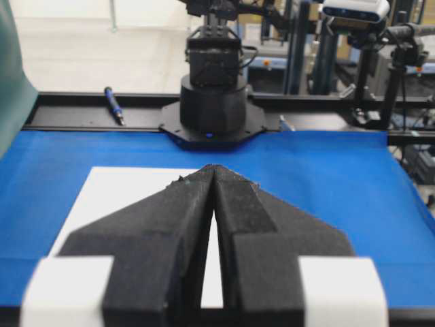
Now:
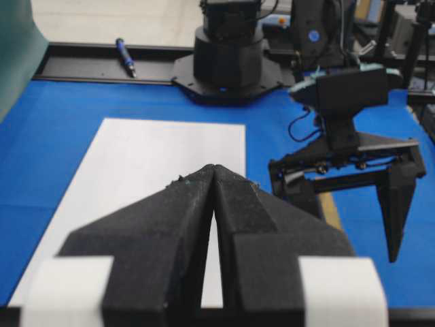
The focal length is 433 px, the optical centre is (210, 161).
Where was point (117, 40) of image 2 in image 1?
[106, 89]
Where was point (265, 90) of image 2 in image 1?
[249, 135]
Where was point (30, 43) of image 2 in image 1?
[20, 94]
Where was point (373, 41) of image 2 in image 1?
[353, 85]
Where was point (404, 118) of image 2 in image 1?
[384, 160]
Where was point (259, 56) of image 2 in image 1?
[243, 101]
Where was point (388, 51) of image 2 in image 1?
[367, 94]
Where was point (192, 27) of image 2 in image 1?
[180, 71]
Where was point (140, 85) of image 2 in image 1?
[128, 133]
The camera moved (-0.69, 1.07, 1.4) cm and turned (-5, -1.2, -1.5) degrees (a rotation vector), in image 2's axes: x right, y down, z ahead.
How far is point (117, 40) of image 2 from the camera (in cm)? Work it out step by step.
Match in image 1: (106, 89)
Lens distortion: small
Corrected for the turn = (106, 89) rotated by (5, 1.2, 1.5) degrees = (116, 47)
Shift in y = 47 - 40 = 7 px, too small to triangulate
Estimated depth: about 93.1 cm
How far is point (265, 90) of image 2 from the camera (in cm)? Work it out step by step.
Match in image 1: (249, 135)
Lens distortion: small
Corrected for the turn = (249, 135) rotated by (5, 1.2, 1.5) degrees = (260, 98)
Shift in y = 98 - 90 = 8 px, too small to triangulate
Estimated depth: about 75.5 cm
